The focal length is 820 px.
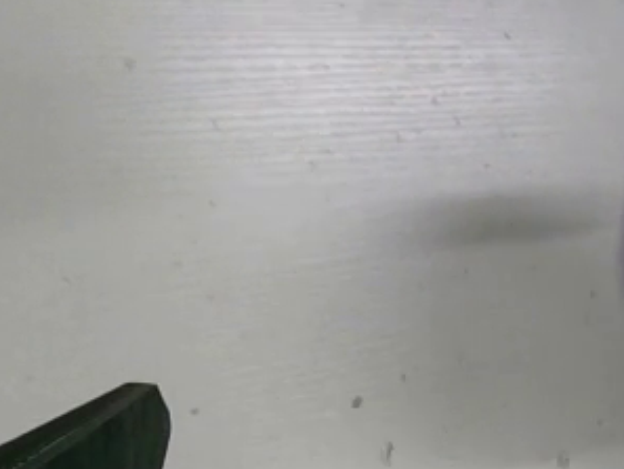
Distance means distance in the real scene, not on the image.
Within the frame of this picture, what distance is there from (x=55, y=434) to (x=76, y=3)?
0.903ft

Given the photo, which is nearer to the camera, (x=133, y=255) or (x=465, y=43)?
(x=133, y=255)

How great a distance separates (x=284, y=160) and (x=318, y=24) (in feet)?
0.208

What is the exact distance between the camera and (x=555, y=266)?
387 mm

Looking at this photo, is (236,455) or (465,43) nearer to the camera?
(236,455)

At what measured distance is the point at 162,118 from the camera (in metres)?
0.362

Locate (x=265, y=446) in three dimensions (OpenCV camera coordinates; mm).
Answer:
(-20, 92, 357)

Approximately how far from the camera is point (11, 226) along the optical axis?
0.348 metres

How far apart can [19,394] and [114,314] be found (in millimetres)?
48

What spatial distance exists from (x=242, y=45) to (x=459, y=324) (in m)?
0.156

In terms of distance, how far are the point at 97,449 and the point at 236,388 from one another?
235 mm

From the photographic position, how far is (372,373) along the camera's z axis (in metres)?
0.368

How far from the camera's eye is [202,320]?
35.7cm

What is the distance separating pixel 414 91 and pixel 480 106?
0.106ft

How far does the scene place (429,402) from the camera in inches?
14.61

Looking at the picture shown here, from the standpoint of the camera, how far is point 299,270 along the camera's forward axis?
0.366 m

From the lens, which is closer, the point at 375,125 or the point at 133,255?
the point at 133,255

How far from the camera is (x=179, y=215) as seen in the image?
14.16 inches

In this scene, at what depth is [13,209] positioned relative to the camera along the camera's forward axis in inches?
13.74

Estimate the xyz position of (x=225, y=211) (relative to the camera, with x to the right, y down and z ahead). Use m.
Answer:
(-0.035, -0.009, 0.363)

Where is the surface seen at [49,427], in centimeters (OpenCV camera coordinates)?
(-3.7, 2.8, 12.3)
